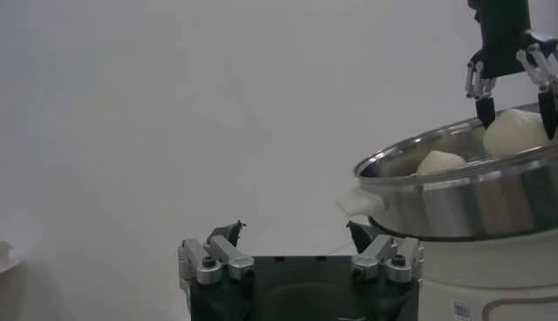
For this image, determine the depth of the point at (0,109). Answer: About 56.6cm.
For this image, determine the depth of the point at (315,112). Answer: About 67.4cm.
For this image, determine the depth of the point at (275,61). Answer: About 65.2cm.
For this image, determine the depth of the point at (264,98). Answer: About 65.5cm.
For this image, determine the depth of the point at (111,120). Answer: About 60.5cm.
For this image, determine the depth of the point at (128,146). Answer: About 61.5cm.
Report the depth value at the point at (120,33). Answer: I'd estimate 59.6cm.
Estimate the true distance between the point at (264,98) and the point at (275,61). Answer: About 8.6cm apart.
